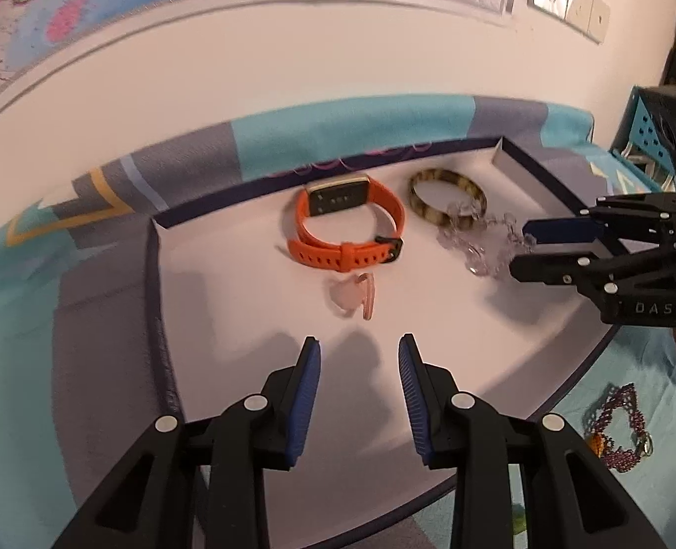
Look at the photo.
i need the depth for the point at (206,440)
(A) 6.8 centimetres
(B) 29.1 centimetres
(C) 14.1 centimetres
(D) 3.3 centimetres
(A) 6.8 centimetres
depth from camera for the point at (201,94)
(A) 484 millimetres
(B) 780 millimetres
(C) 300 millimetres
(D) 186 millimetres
(D) 186 millimetres
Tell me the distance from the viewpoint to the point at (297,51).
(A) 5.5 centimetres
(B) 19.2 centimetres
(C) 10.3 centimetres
(B) 19.2 centimetres
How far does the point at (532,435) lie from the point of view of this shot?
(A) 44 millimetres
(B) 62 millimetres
(B) 62 millimetres
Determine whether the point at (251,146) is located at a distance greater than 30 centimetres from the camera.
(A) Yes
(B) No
(B) No
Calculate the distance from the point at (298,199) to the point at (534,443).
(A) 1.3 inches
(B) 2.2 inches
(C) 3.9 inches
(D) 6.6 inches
(D) 6.6 inches
